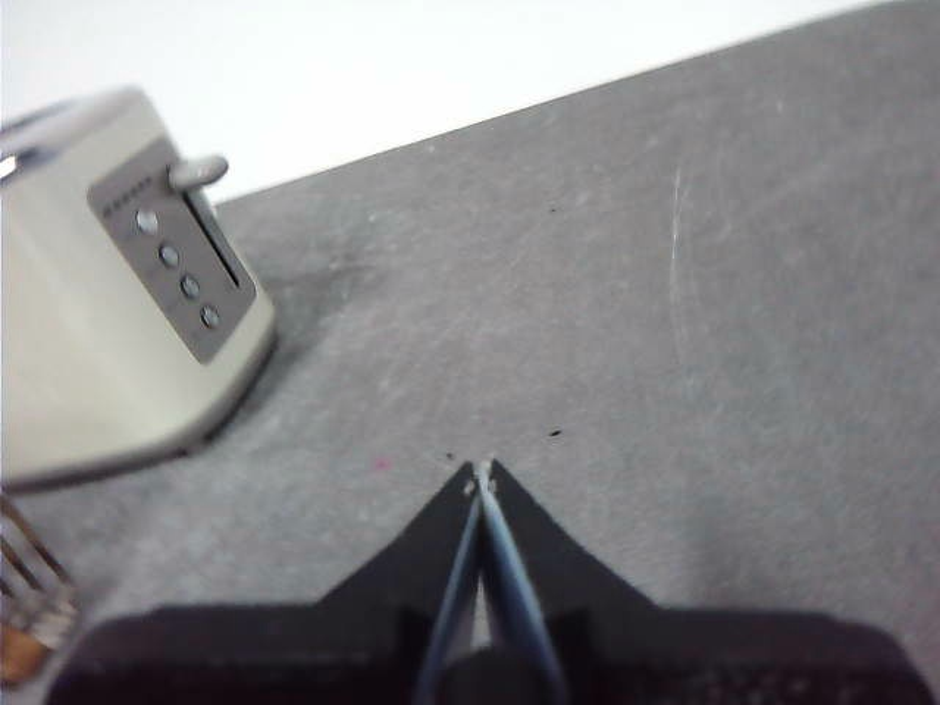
- Holding the toaster in place, does the gripper have to shift left to align with it horizontally?
- yes
- Should the gripper translate right or left in the image frame to increase separation from the grey button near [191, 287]?
- right
